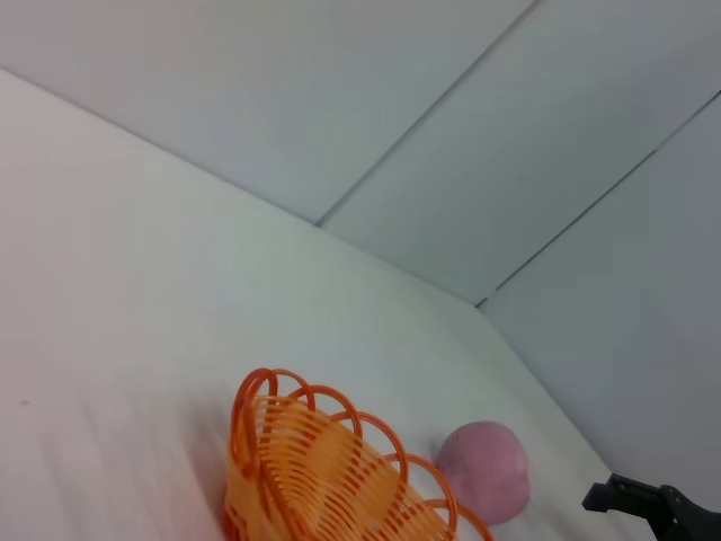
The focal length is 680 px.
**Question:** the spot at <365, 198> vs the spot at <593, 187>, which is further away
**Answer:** spot at <593, 187>

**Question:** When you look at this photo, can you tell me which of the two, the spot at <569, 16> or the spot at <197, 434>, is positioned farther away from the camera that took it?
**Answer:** spot at <569, 16>

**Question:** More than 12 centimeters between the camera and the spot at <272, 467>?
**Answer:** Yep

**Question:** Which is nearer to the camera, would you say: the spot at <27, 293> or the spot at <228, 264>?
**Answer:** spot at <27, 293>

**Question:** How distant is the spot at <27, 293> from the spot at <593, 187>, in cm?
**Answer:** 68.7

